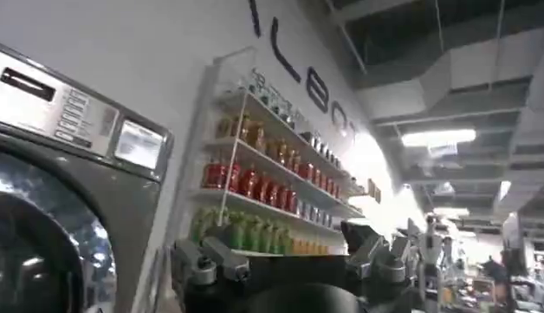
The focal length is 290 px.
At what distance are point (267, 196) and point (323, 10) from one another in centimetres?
325.5

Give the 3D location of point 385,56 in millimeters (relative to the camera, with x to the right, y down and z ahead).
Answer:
(1964, -1726, 4968)

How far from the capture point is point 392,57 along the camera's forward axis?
190.80 inches

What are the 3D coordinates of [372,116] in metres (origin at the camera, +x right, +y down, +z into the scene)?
(2.092, -0.822, 5.926)

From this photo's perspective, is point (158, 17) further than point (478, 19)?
No

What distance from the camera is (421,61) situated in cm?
446.6

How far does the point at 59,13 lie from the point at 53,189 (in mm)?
1284

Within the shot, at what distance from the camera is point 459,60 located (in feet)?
13.94

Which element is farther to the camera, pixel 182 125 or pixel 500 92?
pixel 500 92

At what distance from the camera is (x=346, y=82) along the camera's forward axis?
15.951ft

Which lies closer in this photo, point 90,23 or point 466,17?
point 90,23

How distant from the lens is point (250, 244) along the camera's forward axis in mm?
1798

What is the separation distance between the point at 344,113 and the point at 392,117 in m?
1.77

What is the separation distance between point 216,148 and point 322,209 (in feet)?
5.96

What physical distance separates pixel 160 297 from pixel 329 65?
12.065ft

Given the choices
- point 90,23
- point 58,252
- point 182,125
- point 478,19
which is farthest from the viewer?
point 478,19

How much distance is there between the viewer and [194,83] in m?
2.01

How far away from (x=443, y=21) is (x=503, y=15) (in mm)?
705

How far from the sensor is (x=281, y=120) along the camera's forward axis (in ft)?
6.97

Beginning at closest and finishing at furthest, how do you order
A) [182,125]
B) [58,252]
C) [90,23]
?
1. [58,252]
2. [90,23]
3. [182,125]

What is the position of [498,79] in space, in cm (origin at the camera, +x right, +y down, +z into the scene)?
(354.6, -120.5, 441.6)

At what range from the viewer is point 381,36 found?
4781mm

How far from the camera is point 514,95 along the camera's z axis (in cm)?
463.4
